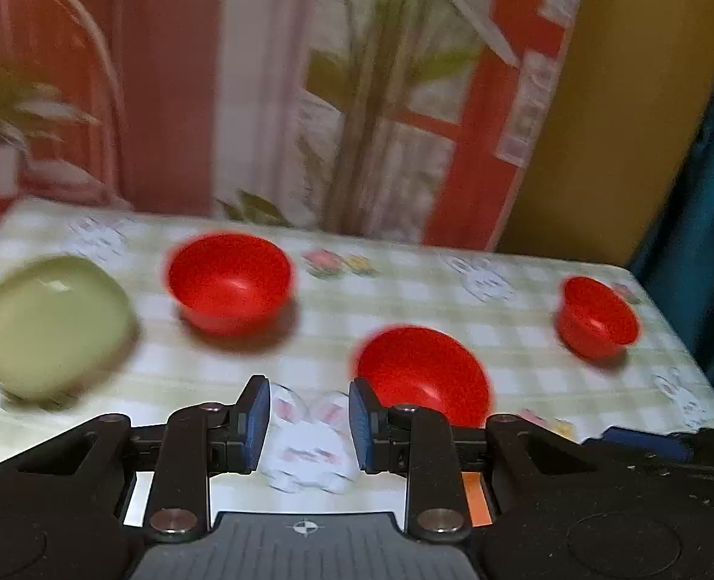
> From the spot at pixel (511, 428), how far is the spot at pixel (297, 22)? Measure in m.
0.410 metres.
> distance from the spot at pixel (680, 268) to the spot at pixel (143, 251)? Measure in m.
0.757 metres.
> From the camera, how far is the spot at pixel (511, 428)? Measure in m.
0.092 metres.
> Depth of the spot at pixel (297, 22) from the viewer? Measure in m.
0.375 metres.
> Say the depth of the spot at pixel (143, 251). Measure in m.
0.435 metres.
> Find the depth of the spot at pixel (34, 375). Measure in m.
0.288 metres.
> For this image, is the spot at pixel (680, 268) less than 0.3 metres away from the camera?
No.
